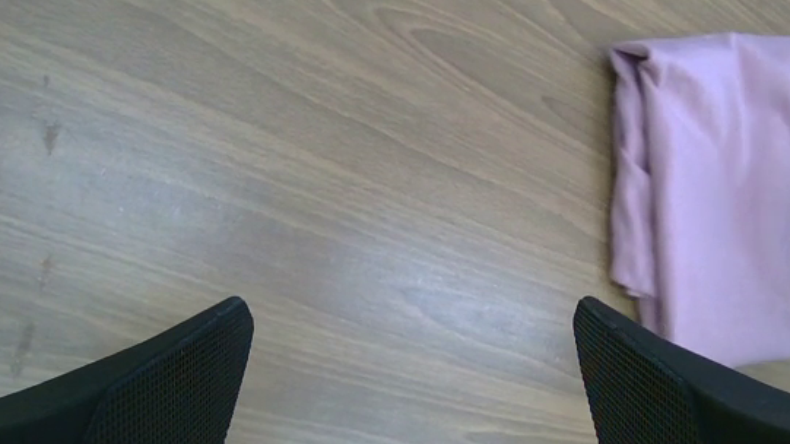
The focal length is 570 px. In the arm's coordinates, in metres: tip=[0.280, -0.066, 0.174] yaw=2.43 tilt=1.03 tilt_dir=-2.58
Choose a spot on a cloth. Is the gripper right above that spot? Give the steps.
Cloth: pixel (745, 135)
Spot straight below the gripper: (284, 303)
Offset right in the image ≈ 0.315 m
Offset up in the image ≈ 0.116 m
Image right, in the arm's axes = (cos(yaw), sin(yaw)) = (cos(2.43), sin(2.43)) = (-0.757, 0.653)
Image up, in the arm's axes = (-sin(yaw), cos(yaw)) = (-0.653, -0.757)
Move = offset right × image right + offset up × image up = 0.315 × (-0.757, 0.653) + 0.116 × (-0.653, -0.757) = (-0.314, 0.118) m
Target = tip + move = (0.280, -0.066) + (-0.314, 0.118) = (-0.034, 0.052) m
Distance to move = √((-0.314)² + 0.118²) = 0.335 m
Lined up (within 0.02 m)? 0.335 ≥ 0.02, so no
